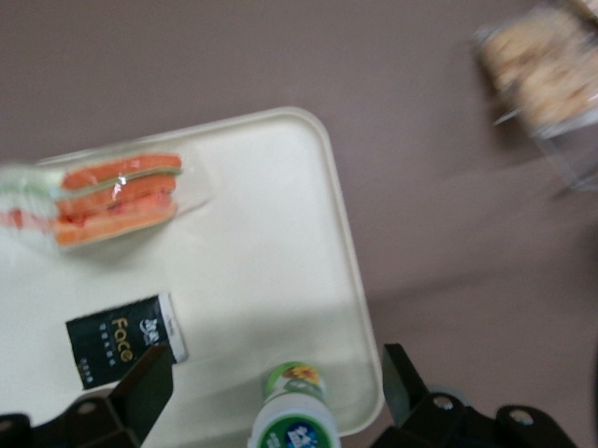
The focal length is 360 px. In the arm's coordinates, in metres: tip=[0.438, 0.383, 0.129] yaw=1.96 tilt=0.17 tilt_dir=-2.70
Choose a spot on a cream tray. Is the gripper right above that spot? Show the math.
Cream tray: at (267, 233)
Where the gripper would land: (294, 295)
Error right in the picture: about -0.022 m
Error up in the picture: about 0.052 m
Picture right, in the arm's axes = (cos(yaw), sin(yaw)) = (cos(1.96), sin(1.96)) = (-0.379, 0.925)
Picture up, in the arm's axes = (-sin(yaw), cos(yaw)) = (-0.925, -0.379)
Move = error right * picture right + error up * picture up = -0.022 * (-0.379, 0.925) + 0.052 * (-0.925, -0.379) = (-0.040, -0.040) m
Goal = tip + move = (0.438, 0.383) + (-0.040, -0.040) = (0.398, 0.343) m
Length of the move = sqrt((-0.040)^2 + (-0.040)^2) = 0.057 m
Lined up (within 0.02 m)? 0.057 >= 0.02, so no
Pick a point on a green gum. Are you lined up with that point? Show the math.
Green gum: at (292, 415)
Where the gripper would land: (294, 295)
Error right in the picture: about 0.001 m
Error up in the picture: about -0.059 m
Picture right, in the arm's axes = (cos(yaw), sin(yaw)) = (cos(1.96), sin(1.96)) = (-0.379, 0.925)
Picture up, in the arm's axes = (-sin(yaw), cos(yaw)) = (-0.925, -0.379)
Move = error right * picture right + error up * picture up = 0.001 * (-0.379, 0.925) + (-0.059) * (-0.925, -0.379) = (0.054, 0.023) m
Goal = tip + move = (0.438, 0.383) + (0.054, 0.023) = (0.492, 0.406) m
Length of the move = sqrt(0.054^2 + 0.023^2) = 0.059 m
Lined up (within 0.02 m)? 0.059 >= 0.02, so no
